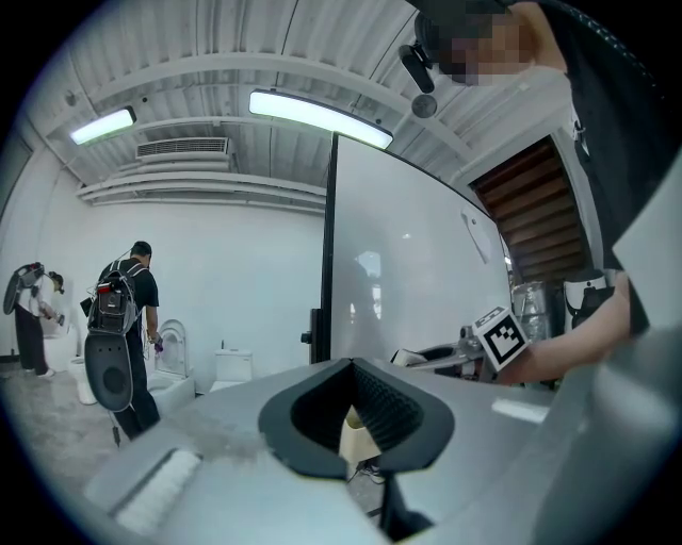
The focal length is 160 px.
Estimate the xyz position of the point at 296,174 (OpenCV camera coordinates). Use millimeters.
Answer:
(-644, -1370, 1916)

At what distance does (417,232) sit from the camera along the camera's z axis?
1.544ft

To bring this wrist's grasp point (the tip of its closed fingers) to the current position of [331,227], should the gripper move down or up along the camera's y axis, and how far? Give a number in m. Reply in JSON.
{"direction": "up", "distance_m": 0.164}

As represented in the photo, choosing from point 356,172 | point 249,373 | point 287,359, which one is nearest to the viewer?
point 356,172

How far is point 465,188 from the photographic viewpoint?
5.448 ft

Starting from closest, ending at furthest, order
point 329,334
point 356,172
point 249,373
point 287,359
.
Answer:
point 329,334 < point 356,172 < point 249,373 < point 287,359

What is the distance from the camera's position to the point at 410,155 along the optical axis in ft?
5.109

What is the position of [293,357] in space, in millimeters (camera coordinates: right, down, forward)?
(-627, 1013, 1807)

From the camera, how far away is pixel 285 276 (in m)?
1.974

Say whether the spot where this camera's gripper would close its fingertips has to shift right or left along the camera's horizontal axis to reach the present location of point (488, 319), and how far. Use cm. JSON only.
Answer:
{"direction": "right", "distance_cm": 21.7}

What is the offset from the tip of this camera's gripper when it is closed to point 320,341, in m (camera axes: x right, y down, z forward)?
(-0.055, 0.076, 0.189)

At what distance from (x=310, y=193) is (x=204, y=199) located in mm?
1495

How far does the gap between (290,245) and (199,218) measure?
1328 mm

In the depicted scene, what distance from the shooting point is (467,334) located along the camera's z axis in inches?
8.97

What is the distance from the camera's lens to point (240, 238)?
1834 mm

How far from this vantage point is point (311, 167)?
5.984 ft

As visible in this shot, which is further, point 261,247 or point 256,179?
point 261,247

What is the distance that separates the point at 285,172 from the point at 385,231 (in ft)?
6.975

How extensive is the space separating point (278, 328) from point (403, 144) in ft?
8.451

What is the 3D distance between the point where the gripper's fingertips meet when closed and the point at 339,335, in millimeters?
222

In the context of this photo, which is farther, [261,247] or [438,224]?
[261,247]

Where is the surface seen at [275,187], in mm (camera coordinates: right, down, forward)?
(-829, -1053, 1708)

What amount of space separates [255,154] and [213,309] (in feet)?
6.257

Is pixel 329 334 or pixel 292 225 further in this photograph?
pixel 292 225

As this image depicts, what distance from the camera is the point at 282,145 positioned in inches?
57.28

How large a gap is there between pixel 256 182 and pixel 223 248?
0.910 meters

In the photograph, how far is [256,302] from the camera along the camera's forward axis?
1775 millimetres
